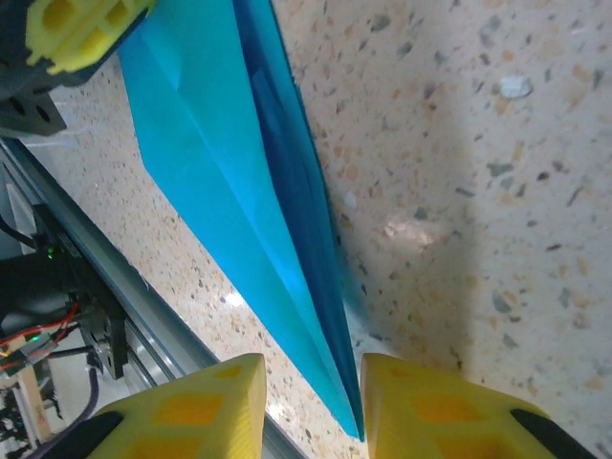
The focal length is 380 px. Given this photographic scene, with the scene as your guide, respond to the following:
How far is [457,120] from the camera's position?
0.227 ft

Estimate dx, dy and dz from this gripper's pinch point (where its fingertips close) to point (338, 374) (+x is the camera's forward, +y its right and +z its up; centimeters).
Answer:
(0.2, 0.7, -0.1)

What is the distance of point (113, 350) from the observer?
26.5 cm

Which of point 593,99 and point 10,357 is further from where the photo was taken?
point 10,357

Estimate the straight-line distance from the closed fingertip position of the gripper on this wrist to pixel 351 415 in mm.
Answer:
17

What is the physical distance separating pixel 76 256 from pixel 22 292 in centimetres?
4.3

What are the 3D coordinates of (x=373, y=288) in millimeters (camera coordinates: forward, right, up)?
(93, 16, -14)

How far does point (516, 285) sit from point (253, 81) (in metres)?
0.080

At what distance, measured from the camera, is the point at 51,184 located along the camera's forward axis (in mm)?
353

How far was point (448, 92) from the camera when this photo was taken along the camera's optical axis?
0.227 feet

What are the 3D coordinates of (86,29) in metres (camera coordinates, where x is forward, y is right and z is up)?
(0.104, -0.062, 0.057)

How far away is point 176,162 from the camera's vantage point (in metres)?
0.145

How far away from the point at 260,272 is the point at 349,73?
67mm

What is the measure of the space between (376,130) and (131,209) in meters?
0.161

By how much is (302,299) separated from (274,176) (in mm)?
34

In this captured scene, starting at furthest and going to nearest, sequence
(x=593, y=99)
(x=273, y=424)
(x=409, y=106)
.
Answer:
(x=273, y=424), (x=409, y=106), (x=593, y=99)

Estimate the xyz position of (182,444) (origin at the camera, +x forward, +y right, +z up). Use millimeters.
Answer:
(59, -20, -33)

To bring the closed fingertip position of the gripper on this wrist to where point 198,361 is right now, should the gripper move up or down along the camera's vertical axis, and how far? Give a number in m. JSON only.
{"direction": "down", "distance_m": 0.030}

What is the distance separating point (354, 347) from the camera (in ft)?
0.337

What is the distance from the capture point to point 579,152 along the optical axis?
0.057 meters

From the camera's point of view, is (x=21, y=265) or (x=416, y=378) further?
(x=21, y=265)

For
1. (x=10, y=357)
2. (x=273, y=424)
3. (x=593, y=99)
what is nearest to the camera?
(x=593, y=99)

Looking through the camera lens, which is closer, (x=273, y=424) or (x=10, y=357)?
(x=273, y=424)

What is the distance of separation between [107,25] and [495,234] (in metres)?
0.121

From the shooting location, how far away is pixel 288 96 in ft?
0.316

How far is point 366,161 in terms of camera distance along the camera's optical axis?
0.086 meters

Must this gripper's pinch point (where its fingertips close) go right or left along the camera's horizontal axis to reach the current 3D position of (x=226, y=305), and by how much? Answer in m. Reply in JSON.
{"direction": "left", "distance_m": 0.034}
